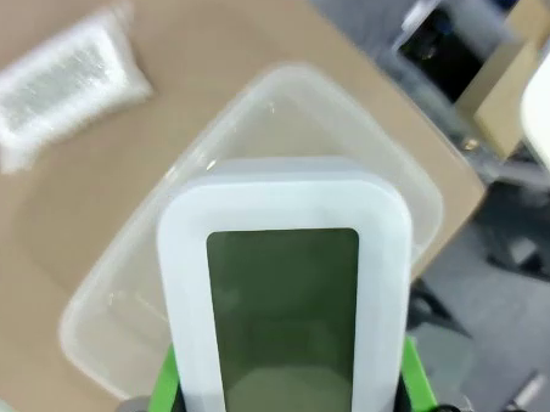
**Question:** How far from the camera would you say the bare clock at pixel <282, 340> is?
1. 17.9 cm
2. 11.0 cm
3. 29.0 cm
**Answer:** 2

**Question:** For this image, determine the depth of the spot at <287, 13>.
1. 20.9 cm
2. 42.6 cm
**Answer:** 2

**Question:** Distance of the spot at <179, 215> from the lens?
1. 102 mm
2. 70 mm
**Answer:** 1

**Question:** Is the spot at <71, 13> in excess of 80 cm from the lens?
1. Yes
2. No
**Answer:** 2

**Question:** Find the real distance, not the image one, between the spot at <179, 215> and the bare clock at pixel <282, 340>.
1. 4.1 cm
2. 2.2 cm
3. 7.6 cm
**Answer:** 1

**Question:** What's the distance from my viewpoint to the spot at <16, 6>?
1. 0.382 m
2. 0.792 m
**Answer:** 1

